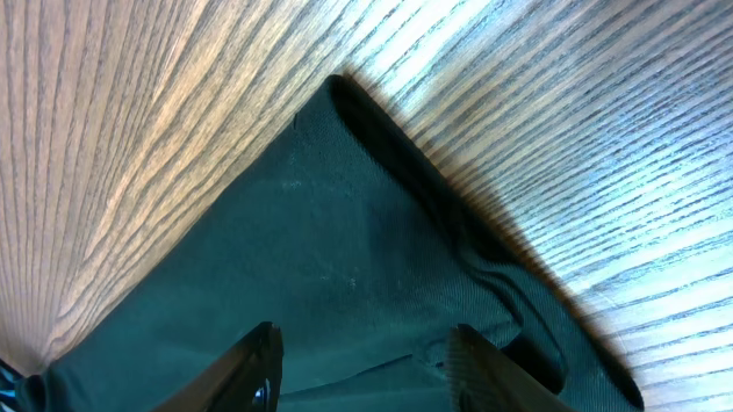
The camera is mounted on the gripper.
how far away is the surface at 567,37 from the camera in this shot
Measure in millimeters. That's 100 mm.
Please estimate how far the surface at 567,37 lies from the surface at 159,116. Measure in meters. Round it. roughly 0.16 m
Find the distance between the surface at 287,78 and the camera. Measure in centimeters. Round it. The depth is 14 cm.
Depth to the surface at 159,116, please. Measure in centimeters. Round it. Close to 17 cm.
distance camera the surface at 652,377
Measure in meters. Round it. 0.15 m from the camera.
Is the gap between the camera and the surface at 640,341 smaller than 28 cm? Yep
